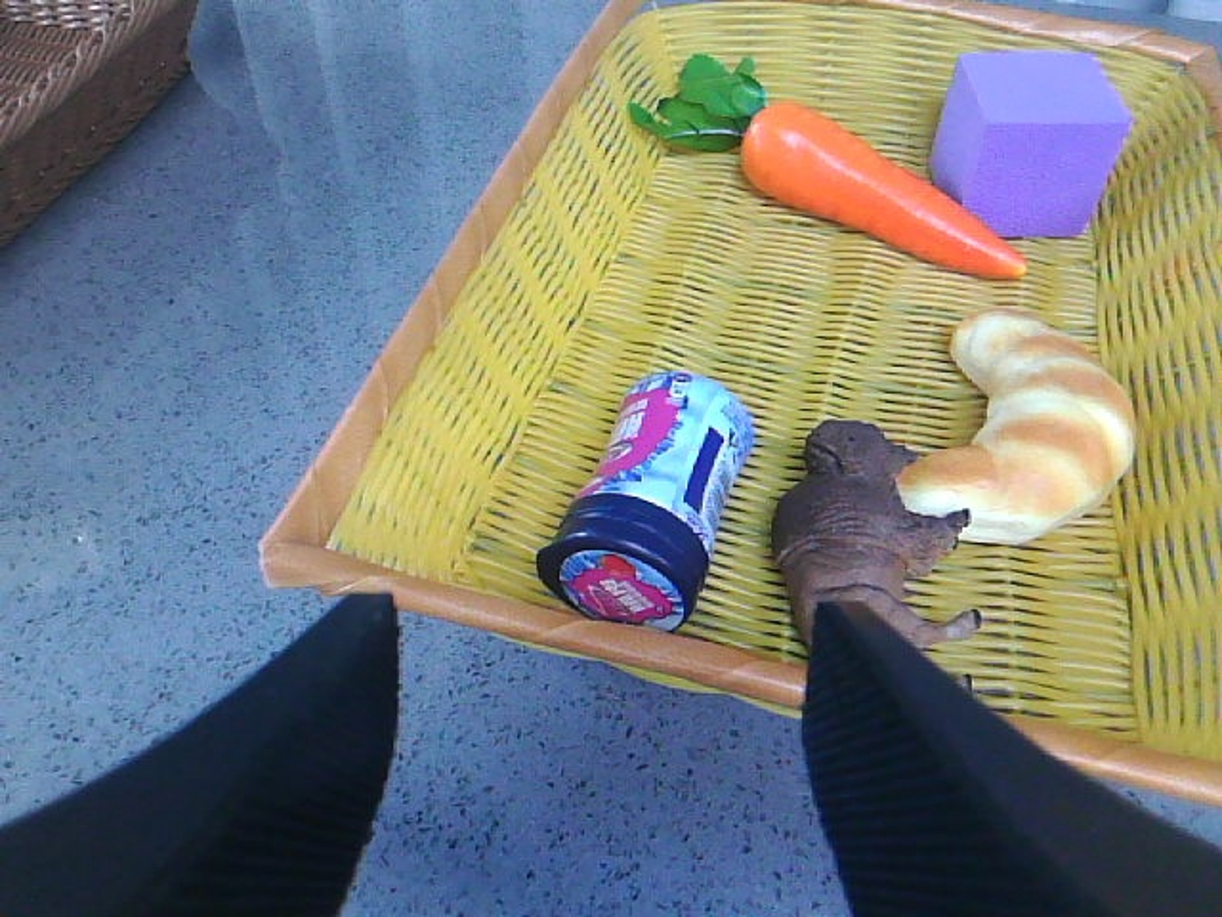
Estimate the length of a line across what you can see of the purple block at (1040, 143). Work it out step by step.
Real size ≈ 7.7 cm
Edge pixels: (941, 119), (1114, 162)
Size in the image = √((1114 − 941)² + (162 − 119)²) = 178 px
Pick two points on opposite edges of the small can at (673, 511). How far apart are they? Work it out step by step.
Real size ≈ 4.2 cm
Edge pixels: (598, 469), (715, 534)
Size in the image = √((715 − 598)² + (534 − 469)²) = 134 px
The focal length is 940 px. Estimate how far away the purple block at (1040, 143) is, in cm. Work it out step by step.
Depth = focal length × real size ÷ size in the image = 940 × 7.7 ÷ 178 = 40.7 cm
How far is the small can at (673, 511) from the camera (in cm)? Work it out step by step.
Depth = focal length × real size ÷ size in the image = 940 × 4.2 ÷ 134 = 29.5 cm
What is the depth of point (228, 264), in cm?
43.3
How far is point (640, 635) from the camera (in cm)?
22.8
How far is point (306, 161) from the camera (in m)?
0.485
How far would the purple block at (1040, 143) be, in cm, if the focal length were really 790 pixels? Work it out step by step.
Depth = focal length × real size ÷ size in the image = 790 × 7.7 ÷ 178 = 34.2 cm
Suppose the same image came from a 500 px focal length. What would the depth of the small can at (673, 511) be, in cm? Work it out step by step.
Depth = focal length × real size ÷ size in the image = 500 × 4.2 ÷ 134 = 15.7 cm
